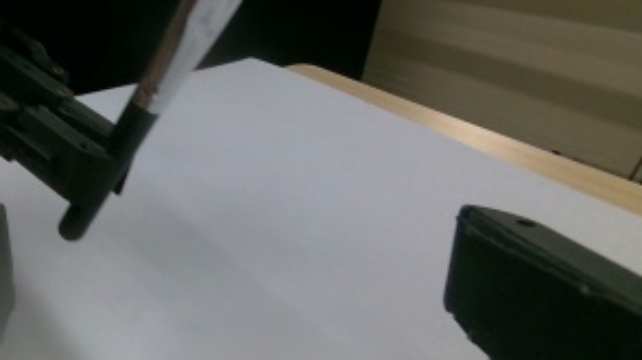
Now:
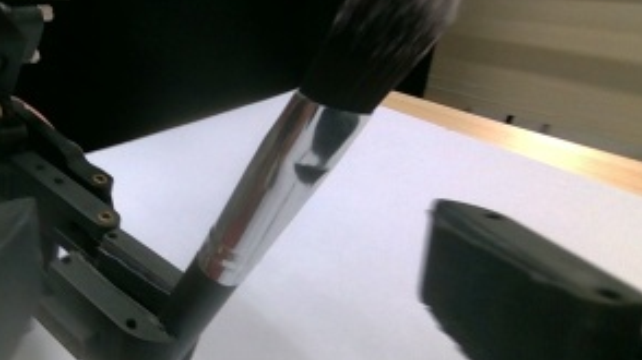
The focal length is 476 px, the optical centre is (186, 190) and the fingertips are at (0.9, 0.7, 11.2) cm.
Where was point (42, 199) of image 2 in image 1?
[14, 78]
